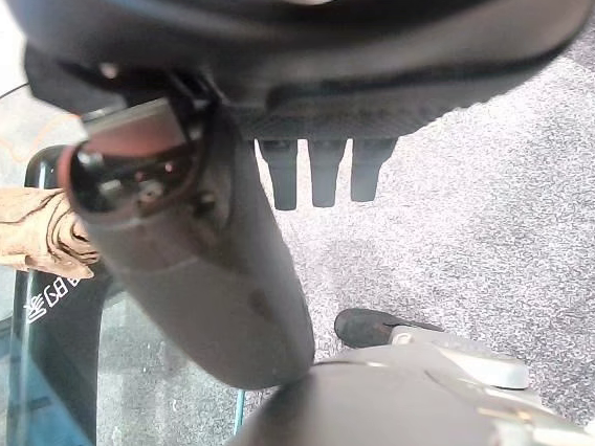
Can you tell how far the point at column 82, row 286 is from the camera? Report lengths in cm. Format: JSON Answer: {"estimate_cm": 37.1}
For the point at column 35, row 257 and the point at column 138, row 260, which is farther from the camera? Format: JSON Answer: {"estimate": "point at column 35, row 257"}
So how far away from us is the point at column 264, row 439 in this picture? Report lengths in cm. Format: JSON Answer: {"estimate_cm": 11.3}
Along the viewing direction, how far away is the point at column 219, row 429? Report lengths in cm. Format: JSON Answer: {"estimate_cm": 59.4}
